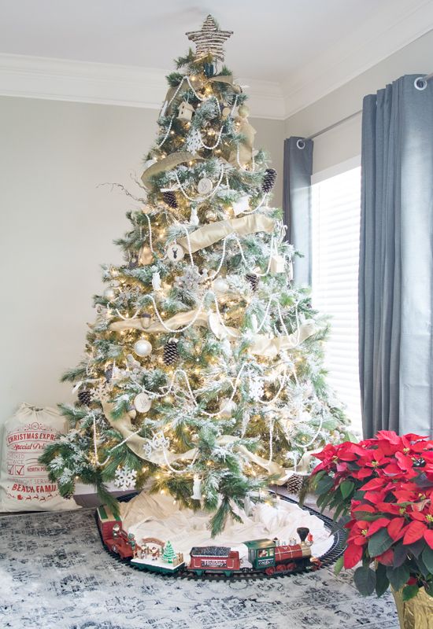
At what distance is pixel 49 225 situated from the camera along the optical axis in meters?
4.09

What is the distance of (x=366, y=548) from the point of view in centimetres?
192

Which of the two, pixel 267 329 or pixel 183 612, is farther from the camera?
pixel 267 329

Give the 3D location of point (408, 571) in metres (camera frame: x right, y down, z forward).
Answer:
(0.54, 0.72, 1.76)

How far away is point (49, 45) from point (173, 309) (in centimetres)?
198

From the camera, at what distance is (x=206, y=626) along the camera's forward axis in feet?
7.27

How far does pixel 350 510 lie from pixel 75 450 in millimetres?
1483

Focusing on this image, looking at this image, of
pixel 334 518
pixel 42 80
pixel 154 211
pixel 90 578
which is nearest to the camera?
pixel 334 518

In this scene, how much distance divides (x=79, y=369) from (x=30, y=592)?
44.9 inches

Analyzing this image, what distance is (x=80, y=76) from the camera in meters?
4.09

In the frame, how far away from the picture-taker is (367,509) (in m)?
1.86

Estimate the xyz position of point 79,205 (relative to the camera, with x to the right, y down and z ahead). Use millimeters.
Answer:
(-902, -720, 4148)

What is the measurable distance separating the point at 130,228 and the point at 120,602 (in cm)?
251

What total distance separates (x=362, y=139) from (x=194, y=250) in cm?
122

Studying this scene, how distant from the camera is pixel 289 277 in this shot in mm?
3229

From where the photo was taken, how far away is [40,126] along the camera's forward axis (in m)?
4.07

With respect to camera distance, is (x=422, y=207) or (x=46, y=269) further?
(x=46, y=269)

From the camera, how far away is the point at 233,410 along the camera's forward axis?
2834 mm

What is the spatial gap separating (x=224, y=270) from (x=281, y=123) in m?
2.02

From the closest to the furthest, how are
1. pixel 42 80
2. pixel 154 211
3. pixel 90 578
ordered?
pixel 90 578 < pixel 154 211 < pixel 42 80

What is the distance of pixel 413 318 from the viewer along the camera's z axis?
2.98m

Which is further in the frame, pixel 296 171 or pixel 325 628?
pixel 296 171

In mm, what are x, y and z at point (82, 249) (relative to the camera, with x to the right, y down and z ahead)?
(-886, -429, 4148)
